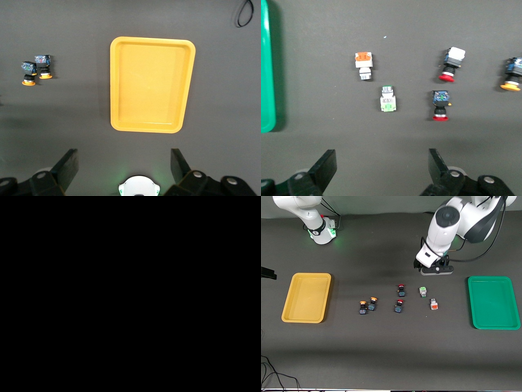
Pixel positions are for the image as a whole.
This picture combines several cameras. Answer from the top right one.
Operator: How far off is point (425, 6) from whoever took this picture? I need it in cm. Tell me briefly.
Robot: Point (425, 6) sits 37.2 centimeters from the camera.
Operator: What's the depth to point (333, 102)? I need it in cm. Tell me briefly.
Robot: Point (333, 102) lies at roughly 41.3 centimeters from the camera.
Operator: what is distance of the green-faced button at (388, 99) to the camera
I need it in cm. Tell me briefly.
Robot: From the lens, the green-faced button at (388, 99) is about 38.4 centimeters away.
Operator: How far is point (425, 6) from the green-faced button at (388, 99)? I need it in cm. Tell me briefly.
Robot: The distance of point (425, 6) from the green-faced button at (388, 99) is about 23.7 centimeters.
